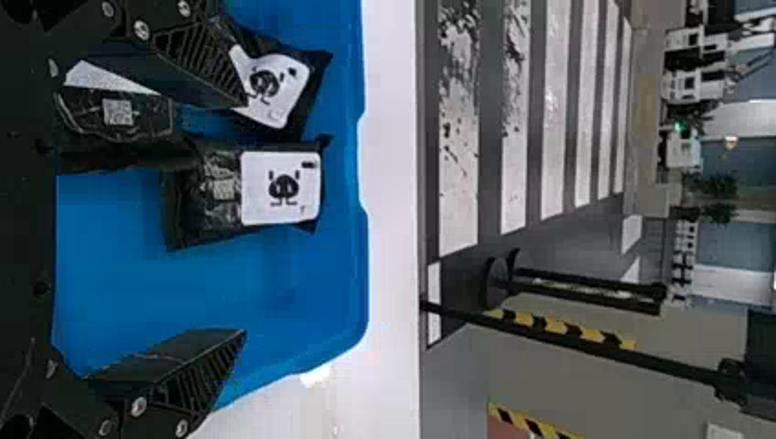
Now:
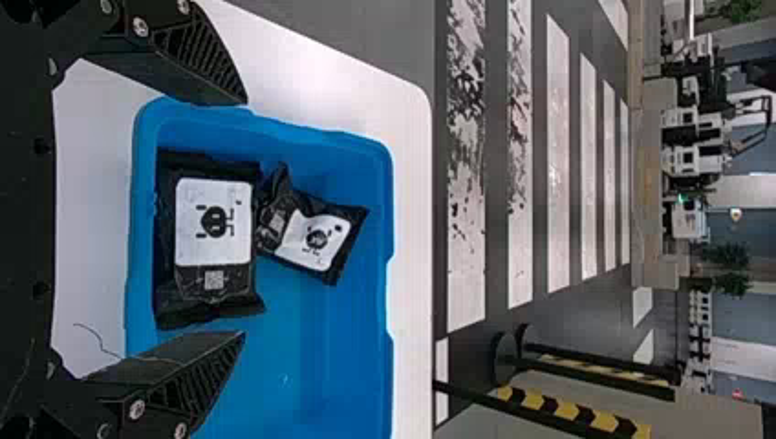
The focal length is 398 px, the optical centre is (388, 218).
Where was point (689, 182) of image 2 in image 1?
[687, 109]
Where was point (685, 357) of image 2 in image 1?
[667, 283]
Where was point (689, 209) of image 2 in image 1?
[685, 138]
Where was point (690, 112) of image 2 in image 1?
[696, 33]
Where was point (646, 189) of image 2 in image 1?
[644, 115]
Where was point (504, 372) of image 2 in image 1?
[496, 295]
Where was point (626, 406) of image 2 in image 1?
[613, 322]
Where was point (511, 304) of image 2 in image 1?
[504, 230]
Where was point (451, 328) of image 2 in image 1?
[442, 252]
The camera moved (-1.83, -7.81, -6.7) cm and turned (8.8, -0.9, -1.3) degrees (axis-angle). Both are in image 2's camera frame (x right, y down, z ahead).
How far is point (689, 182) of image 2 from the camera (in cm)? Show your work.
In image 1: (687, 109)
Lens distortion: small
Corrected for the turn = (687, 109) rotated by (-8.8, 0.9, 1.3) degrees = (690, 178)
Disparity in y = 178 − 182 = -4 px, too small to triangulate
Depth by eye ≈ 797.9 cm
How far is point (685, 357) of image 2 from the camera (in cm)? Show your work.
In image 1: (667, 283)
Lens distortion: small
Corrected for the turn = (667, 283) rotated by (-8.8, 0.9, 1.3) degrees = (685, 356)
Disparity in y = 356 − 357 = -1 px, too small to triangulate
Depth by eye ≈ 953.5 cm
